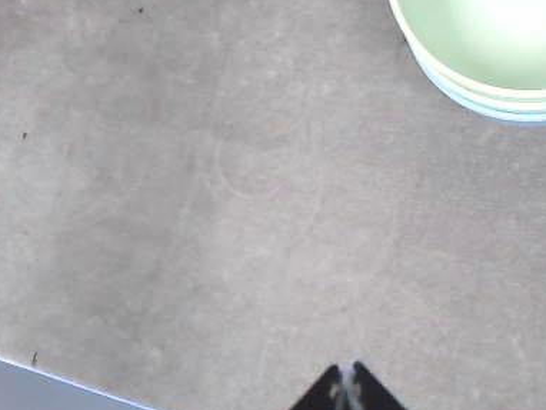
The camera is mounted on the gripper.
<question>Need the farther of the surface at <303, 190> and the surface at <476, 403> from the camera.
a. the surface at <303, 190>
b. the surface at <476, 403></question>
<answer>a</answer>
<question>Distance, the surface at <150, 93> to the surface at <366, 219>?
a. 3.8 inches
b. 7.0 inches
c. 12.9 inches</question>
<answer>b</answer>
<question>Is the surface at <212, 262> nearer to the camera than the surface at <522, 290>, or the other way round?
a. the surface at <212, 262>
b. the surface at <522, 290></question>
<answer>b</answer>
<question>If you measured from the camera, would the surface at <150, 93> or the surface at <366, 219> be closer?
a. the surface at <366, 219>
b. the surface at <150, 93></question>
<answer>a</answer>
<question>Checking: how far is the surface at <233, 83> from my camera right now?
a. 1.6 inches
b. 16.9 inches
c. 3.6 inches
d. 7.8 inches</question>
<answer>b</answer>
<question>What is the true 3D distance from the surface at <476, 403> to the surface at <212, 262>?
a. 3.8 inches
b. 7.1 inches</question>
<answer>b</answer>
